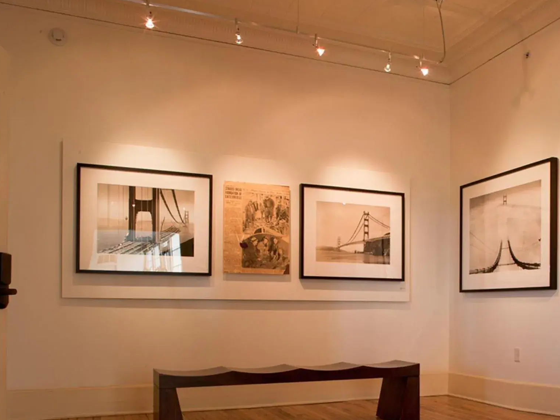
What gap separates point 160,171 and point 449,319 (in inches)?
137

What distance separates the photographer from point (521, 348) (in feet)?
19.0

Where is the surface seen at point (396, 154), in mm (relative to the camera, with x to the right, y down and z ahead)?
(1269, -605, 6896)

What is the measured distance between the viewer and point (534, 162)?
5.83 meters

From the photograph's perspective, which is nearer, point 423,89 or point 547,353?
point 547,353

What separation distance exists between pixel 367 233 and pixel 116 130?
269cm

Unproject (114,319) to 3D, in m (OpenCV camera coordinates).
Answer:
(-1.45, 0.96, 5.67)

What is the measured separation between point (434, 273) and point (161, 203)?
3069 millimetres

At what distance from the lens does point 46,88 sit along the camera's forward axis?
5696mm

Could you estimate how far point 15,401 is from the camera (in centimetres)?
531

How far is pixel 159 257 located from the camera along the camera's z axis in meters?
5.80

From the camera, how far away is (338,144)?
21.8 ft

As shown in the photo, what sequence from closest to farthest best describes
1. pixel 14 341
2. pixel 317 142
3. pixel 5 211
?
pixel 5 211 → pixel 14 341 → pixel 317 142

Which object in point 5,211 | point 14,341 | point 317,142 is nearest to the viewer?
point 5,211

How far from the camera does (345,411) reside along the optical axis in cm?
574

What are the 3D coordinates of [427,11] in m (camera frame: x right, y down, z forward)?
(1.43, -1.92, 6.06)

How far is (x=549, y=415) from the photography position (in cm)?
537

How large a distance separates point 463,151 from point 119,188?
3.65 metres

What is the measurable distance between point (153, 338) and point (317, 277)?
5.49ft

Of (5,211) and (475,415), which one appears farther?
(475,415)

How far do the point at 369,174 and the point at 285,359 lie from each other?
210cm

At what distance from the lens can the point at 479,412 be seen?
564cm

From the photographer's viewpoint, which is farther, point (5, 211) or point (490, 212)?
point (490, 212)
